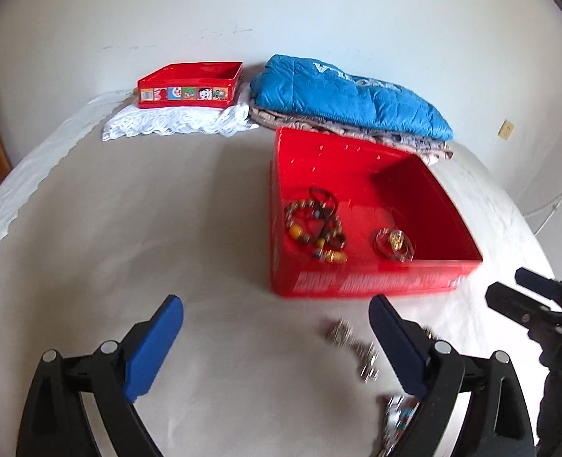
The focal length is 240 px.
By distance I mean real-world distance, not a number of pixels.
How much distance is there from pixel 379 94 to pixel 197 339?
21.79 inches

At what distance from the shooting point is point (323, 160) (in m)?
0.378

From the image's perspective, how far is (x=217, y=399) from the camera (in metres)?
0.157

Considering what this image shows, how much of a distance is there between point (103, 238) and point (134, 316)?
115 mm

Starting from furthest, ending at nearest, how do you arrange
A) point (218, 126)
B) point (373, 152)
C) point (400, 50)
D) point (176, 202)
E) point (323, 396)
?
point (400, 50) → point (218, 126) → point (373, 152) → point (176, 202) → point (323, 396)

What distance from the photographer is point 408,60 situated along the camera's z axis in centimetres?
56.0

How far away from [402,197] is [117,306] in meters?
0.437

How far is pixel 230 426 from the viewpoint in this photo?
142 mm

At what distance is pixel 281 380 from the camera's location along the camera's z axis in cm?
17.7

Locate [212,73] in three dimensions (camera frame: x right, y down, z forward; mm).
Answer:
(-202, -467, 599)

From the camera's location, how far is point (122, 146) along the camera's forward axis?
1.215 feet

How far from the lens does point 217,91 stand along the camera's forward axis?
443mm

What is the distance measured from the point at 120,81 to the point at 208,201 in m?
0.699

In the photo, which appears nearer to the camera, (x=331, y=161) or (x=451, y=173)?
(x=331, y=161)

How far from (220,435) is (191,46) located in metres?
0.842

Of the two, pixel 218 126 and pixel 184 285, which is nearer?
pixel 184 285

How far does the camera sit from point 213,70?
1.948 ft

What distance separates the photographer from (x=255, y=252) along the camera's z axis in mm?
260

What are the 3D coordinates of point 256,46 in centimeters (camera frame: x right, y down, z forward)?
(-6.9, -52.9, 55.6)

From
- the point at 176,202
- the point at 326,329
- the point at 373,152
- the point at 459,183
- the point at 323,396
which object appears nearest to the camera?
the point at 323,396

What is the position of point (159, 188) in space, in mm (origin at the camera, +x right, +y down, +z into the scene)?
(-168, -57, 306)

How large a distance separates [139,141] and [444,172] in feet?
2.265

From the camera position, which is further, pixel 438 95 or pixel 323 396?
pixel 438 95
